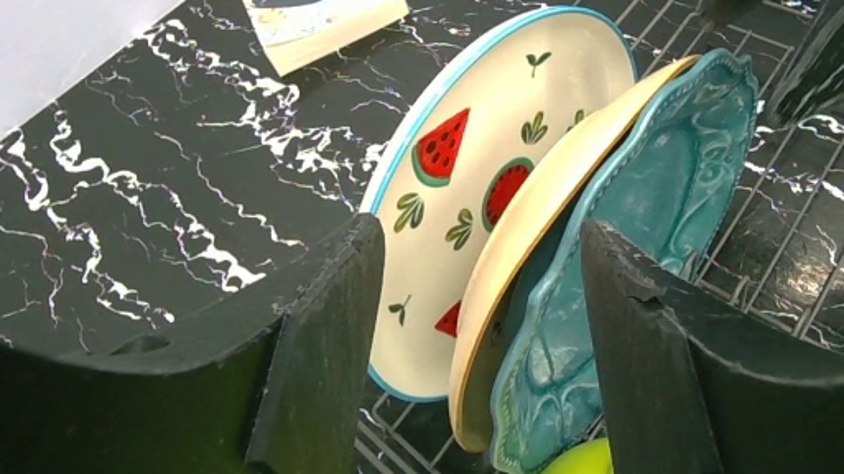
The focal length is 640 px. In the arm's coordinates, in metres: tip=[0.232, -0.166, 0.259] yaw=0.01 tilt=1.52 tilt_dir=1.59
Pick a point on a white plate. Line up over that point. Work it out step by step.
White plate: pixel (548, 66)
Going straight down, the gripper lands at: (531, 359)
Gap right in the image ≈ 0.012 m
Gap up in the image ≈ 0.137 m
Image right, in the arm's axes = (cos(yaw), sin(yaw)) = (cos(0.01), sin(0.01)) = (1.000, 0.010)
Image up, in the arm's axes = (-sin(yaw), cos(yaw)) = (-0.010, 1.000)
Move = gap right * image right + gap up * image up = 0.012 * (1.000, 0.010) + 0.137 * (-0.010, 1.000) = (0.011, 0.137) m
Target = tip + move = (0.232, -0.166) + (0.011, 0.137) = (0.243, -0.029) m
Distance to move = sqrt(0.011^2 + 0.137^2) = 0.137 m
Lined up before moving (within 0.02 m)? 0.137 >= 0.02, so no
